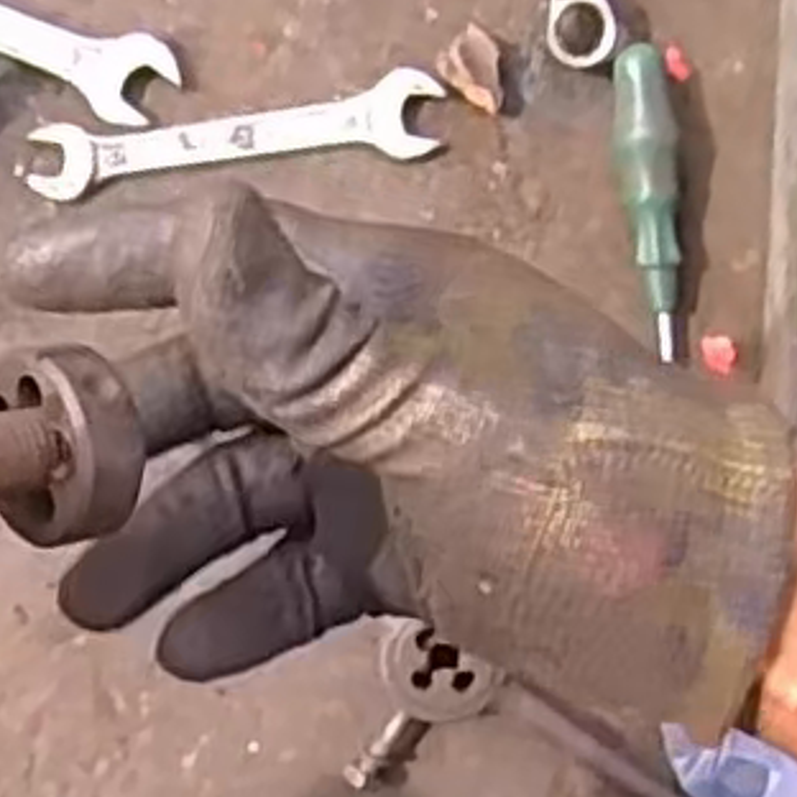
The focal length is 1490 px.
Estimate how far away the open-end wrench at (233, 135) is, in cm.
55.6
